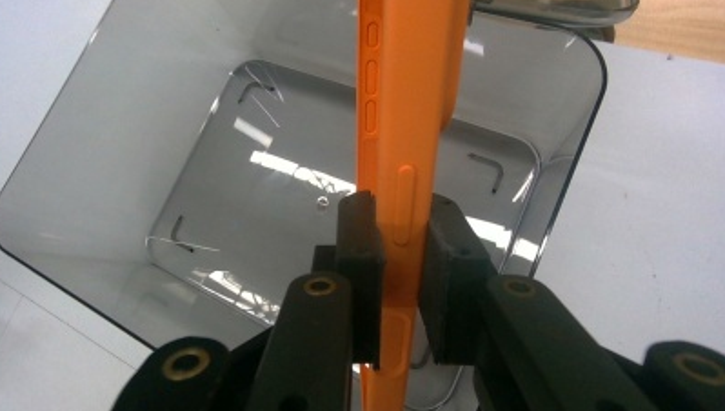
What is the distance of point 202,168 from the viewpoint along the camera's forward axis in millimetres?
279

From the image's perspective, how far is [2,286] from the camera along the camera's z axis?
29.7 centimetres

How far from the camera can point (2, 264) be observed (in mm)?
302

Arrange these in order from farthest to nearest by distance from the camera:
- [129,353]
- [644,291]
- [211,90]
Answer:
1. [211,90]
2. [129,353]
3. [644,291]

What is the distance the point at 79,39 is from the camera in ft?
1.116

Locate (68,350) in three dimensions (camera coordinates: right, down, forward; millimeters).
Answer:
(-206, 101, 272)

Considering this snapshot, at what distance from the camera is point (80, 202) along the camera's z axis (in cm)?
22.0

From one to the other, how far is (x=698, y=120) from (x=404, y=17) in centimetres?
23.2

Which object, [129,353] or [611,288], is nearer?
[611,288]

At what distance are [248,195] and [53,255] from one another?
0.110 meters

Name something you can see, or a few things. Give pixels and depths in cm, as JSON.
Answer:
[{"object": "grey bin", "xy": [155, 124], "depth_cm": 25.3}, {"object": "orange phone case", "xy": [407, 124], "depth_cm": 7.4}]

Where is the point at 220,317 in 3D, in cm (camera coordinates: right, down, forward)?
(-9.1, 7.2, 25.1)

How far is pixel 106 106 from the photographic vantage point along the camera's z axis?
0.217 metres

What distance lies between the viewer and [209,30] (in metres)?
0.270

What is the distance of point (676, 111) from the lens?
8.61 inches

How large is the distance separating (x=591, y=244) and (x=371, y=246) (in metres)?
0.182

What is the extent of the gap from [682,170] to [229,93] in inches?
11.28

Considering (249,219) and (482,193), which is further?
(249,219)
